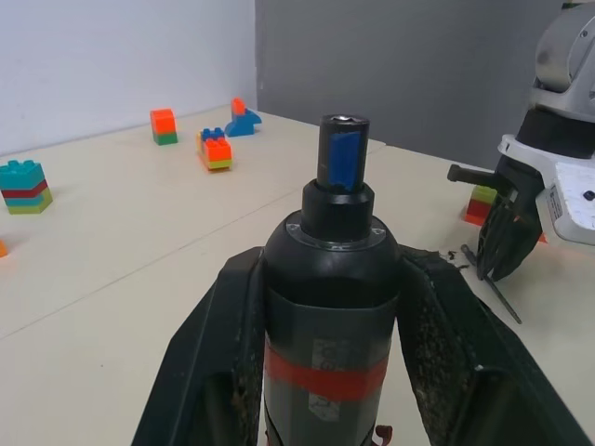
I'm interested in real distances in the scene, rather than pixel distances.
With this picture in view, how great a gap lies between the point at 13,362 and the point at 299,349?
0.229 m

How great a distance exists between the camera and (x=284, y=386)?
9.2 cm

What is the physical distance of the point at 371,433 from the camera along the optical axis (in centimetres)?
9.8

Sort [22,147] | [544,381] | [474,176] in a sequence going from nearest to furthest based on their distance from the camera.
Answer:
[544,381], [474,176], [22,147]

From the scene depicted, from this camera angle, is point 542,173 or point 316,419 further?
point 542,173

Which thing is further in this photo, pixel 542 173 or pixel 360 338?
pixel 542 173

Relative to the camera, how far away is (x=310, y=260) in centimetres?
7.8

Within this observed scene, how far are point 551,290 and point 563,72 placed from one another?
162mm

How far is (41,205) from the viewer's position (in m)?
0.384

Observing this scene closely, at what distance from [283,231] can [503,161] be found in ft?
0.815

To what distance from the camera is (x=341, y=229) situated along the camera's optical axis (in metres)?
0.079

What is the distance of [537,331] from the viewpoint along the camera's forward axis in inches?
9.80

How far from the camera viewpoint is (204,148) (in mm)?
525

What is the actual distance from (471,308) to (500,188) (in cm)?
24.6

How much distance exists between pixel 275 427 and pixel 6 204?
416 millimetres

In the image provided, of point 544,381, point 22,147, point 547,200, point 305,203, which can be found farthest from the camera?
point 22,147

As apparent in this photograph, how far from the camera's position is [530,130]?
252 millimetres

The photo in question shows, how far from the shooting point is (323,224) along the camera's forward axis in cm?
7.9

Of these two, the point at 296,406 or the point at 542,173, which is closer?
the point at 296,406

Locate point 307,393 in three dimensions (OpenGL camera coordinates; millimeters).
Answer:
(2, -42, -88)

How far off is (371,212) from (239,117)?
0.636 meters

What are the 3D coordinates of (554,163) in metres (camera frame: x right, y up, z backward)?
(0.161, 0.037, -0.228)

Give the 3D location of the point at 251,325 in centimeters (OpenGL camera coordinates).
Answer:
(-0.9, -1.9, -6.7)
